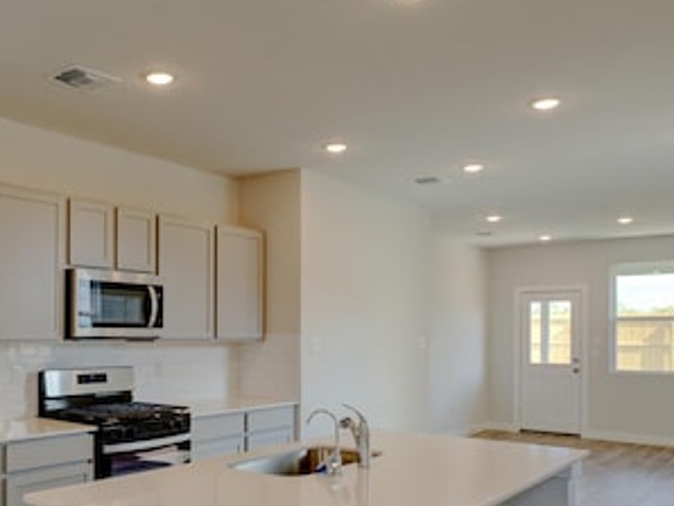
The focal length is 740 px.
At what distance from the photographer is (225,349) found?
5.67 m

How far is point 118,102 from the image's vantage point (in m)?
3.85

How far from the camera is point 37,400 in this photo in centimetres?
409

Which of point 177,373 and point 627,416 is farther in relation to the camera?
point 627,416

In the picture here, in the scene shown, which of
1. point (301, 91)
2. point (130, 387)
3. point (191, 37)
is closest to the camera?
point (191, 37)

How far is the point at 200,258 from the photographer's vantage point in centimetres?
505

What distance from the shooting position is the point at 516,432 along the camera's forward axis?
10221mm

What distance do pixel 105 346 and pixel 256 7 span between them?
2611 millimetres

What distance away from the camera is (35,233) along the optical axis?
3820 mm

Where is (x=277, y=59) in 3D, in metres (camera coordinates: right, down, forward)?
(-0.29, -0.86, 3.38)

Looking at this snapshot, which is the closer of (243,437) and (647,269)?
(243,437)

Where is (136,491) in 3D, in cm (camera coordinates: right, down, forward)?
(-63, 76, 221)

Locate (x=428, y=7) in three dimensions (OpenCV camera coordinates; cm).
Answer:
(32, -91, 295)

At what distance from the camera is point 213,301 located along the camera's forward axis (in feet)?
16.8

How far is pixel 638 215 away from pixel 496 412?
12.0ft

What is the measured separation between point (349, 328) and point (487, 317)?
4.96 meters

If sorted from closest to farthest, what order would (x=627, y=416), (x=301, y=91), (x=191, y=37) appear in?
(x=191, y=37), (x=301, y=91), (x=627, y=416)

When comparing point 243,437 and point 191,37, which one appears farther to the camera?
point 243,437

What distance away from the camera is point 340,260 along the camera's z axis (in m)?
6.09

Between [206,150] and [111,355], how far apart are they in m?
1.52

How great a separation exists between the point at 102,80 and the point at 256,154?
1730 millimetres

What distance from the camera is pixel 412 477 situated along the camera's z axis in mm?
2612

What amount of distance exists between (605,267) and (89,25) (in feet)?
27.4
